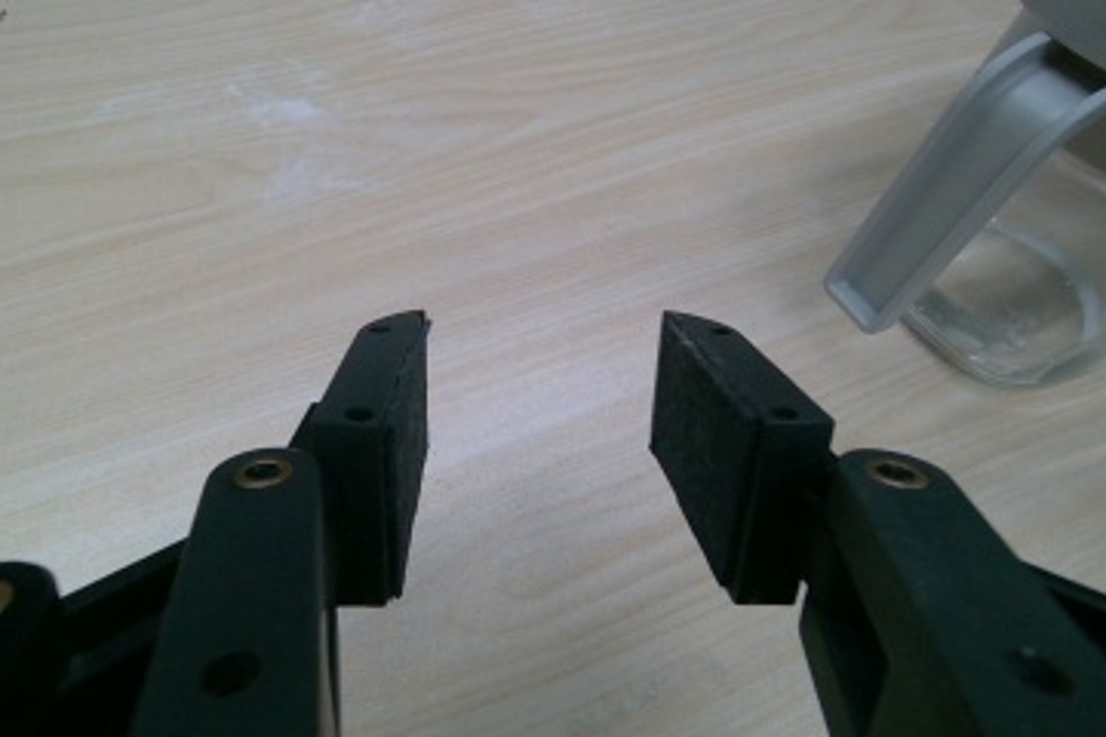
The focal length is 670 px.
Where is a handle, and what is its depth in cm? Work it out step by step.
Position in the image: (1036, 93)
Edges: (931, 136), (998, 207)
Span in pixels = √((998 − 931)² + (207 − 136)²) = 98 px
True span ≈ 2.2 cm
Depth = focal length × true span / span in pixels = 670 × 2.2 / 98 = 15.0 cm
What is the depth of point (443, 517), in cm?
16.3
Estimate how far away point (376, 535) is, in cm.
8.2
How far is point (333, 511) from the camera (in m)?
0.08
